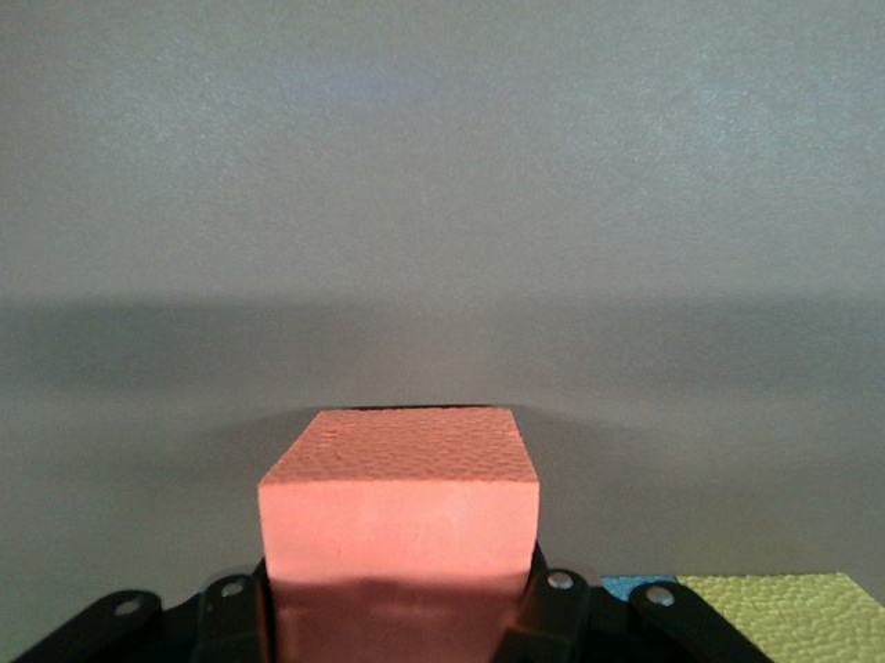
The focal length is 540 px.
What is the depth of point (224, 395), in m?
0.180
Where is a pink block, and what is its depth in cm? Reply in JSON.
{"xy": [401, 511], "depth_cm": 10.8}
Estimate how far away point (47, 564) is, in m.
0.195
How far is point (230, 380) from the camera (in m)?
0.178
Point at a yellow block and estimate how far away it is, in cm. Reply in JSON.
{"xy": [819, 618], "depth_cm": 17.8}
